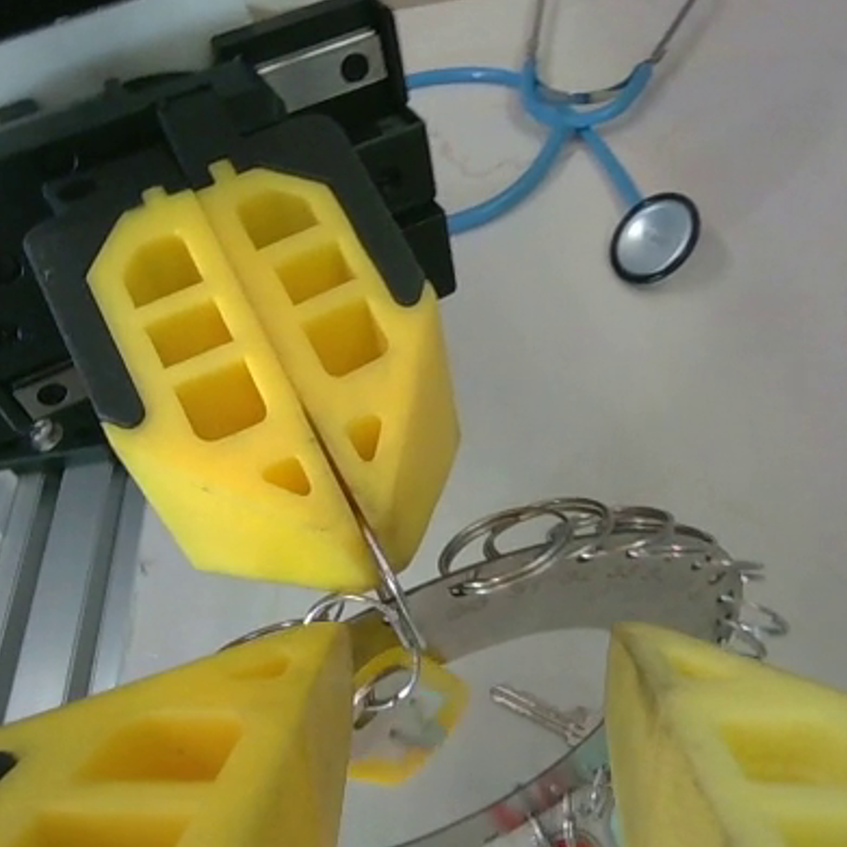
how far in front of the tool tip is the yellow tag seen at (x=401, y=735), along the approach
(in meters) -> 0.023
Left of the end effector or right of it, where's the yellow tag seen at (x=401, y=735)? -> left
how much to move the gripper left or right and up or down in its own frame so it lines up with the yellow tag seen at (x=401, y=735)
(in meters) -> left 0.012 / down 0.039
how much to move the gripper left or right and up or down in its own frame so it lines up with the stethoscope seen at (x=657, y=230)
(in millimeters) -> right 81 / down 47
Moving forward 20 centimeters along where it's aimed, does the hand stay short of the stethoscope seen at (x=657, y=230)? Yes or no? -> Yes
